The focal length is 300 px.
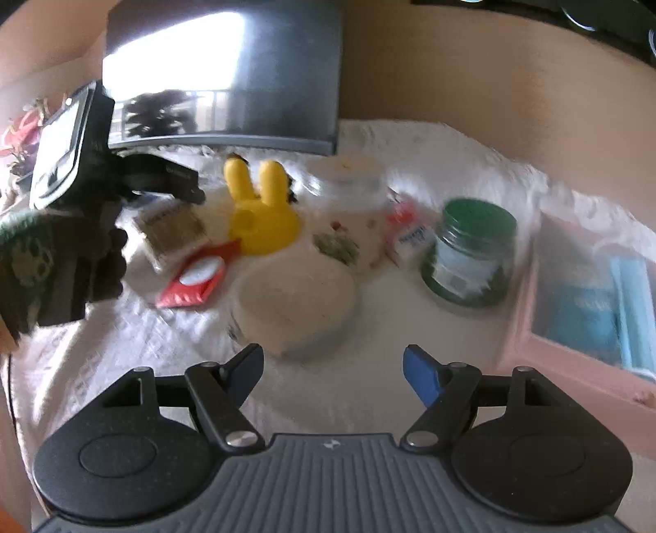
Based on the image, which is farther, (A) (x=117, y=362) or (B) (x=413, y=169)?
(B) (x=413, y=169)

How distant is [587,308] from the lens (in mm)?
199

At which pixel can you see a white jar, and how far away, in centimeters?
[349,205], 23.9 centimeters

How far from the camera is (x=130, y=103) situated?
50.8 cm

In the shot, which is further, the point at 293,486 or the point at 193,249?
the point at 193,249

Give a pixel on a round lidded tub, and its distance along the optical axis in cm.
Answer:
(295, 304), 20.6 cm

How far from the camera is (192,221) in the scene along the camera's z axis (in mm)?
301

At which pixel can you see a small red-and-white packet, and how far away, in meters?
[410,234], 0.295 meters

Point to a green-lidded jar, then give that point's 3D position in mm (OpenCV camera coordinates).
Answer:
(472, 254), at (105, -16, 211)

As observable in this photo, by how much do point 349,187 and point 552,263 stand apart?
9.25 inches

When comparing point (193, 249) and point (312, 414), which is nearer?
point (312, 414)

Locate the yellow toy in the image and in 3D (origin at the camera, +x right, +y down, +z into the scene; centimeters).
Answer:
[258,213], at (-7.7, -6.6, 31.3)

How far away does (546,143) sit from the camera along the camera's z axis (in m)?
0.296

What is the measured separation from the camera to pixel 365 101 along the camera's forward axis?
0.407m

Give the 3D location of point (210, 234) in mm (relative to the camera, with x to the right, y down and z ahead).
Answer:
(-131, -46, 313)

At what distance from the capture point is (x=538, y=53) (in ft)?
0.771

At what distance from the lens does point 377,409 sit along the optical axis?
182mm

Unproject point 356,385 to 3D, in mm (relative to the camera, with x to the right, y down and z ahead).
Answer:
(16, 73, 198)

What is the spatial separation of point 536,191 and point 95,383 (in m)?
0.508

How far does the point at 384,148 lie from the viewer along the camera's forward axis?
368 millimetres

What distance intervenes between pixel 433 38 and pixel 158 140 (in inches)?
21.17

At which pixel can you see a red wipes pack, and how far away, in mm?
(193,279), 279 mm

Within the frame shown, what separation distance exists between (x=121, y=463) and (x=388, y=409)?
17.0 cm
